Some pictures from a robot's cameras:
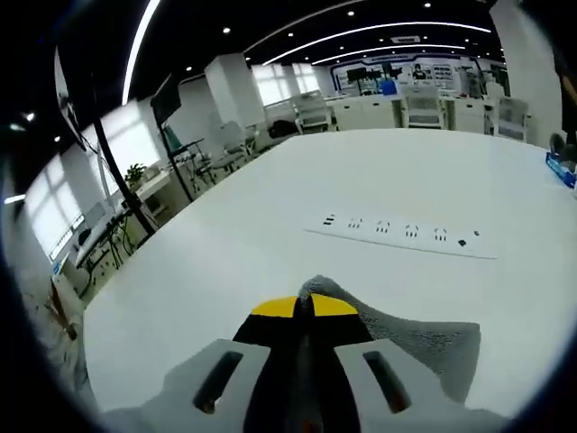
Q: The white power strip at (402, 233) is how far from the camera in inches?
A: 9.0 in
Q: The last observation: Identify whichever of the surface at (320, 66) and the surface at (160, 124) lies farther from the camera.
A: the surface at (320, 66)
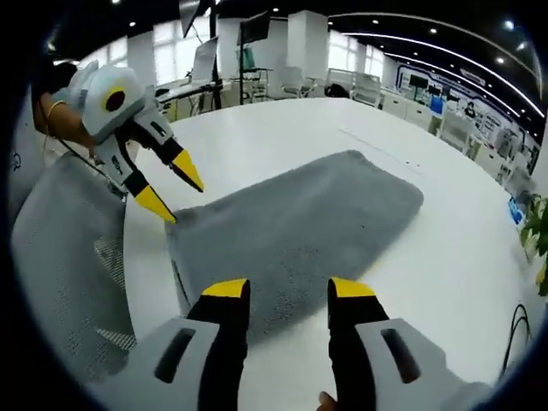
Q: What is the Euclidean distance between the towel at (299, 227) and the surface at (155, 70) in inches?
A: 198.7 in
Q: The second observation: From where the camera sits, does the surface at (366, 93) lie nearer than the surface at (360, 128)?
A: no
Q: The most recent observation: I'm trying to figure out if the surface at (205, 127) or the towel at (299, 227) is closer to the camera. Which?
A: the towel at (299, 227)
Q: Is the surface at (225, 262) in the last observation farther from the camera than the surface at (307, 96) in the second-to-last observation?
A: no
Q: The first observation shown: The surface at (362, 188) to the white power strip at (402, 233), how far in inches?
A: 5.5 in
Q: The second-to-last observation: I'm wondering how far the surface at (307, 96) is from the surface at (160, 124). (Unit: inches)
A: 76.6 in
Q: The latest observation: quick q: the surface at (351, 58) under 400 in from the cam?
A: yes
